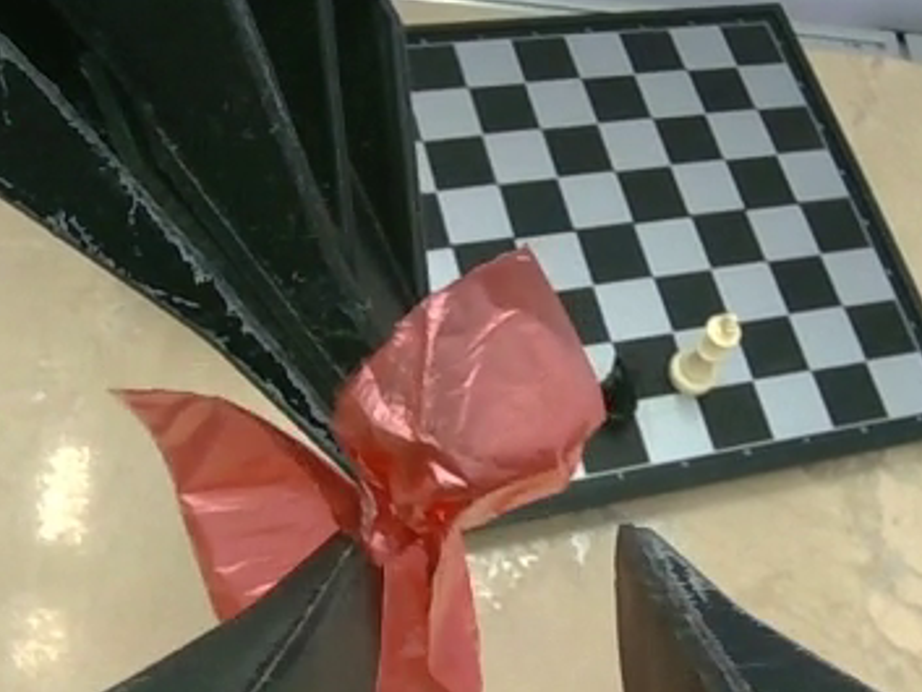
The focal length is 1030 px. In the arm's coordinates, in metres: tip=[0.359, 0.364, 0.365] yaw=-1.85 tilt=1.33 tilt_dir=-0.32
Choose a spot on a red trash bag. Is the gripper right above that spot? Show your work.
Red trash bag: pixel (471, 416)
Going straight down, the gripper lands at: (496, 549)
Offset right in the image ≈ -0.008 m
Offset up in the image ≈ 0.007 m
Image right, in the arm's axes = (cos(yaw), sin(yaw)) = (cos(-1.85), sin(-1.85)) = (-0.276, -0.961)
Image up, in the arm's axes = (-sin(yaw), cos(yaw)) = (0.961, -0.276)
Move = offset right * image right + offset up * image up = -0.008 * (-0.276, -0.961) + 0.007 * (0.961, -0.276) = (0.009, 0.006) m
Target = tip + move = (0.359, 0.364) + (0.009, 0.006) = (0.368, 0.370) m
Length of the move = sqrt(0.009^2 + 0.006^2) = 0.011 m
Lined up (within 0.02 m)? 0.011 < 0.02, so yes
